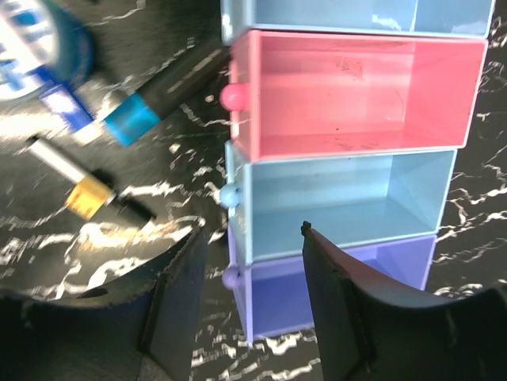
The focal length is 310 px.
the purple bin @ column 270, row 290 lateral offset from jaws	right by 1.6 centimeters
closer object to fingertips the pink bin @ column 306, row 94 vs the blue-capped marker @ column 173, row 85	the blue-capped marker
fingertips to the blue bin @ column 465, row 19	21.8 centimeters
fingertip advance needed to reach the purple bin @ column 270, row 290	4.7 centimeters
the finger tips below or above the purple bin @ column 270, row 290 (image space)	above
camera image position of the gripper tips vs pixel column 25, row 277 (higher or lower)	higher
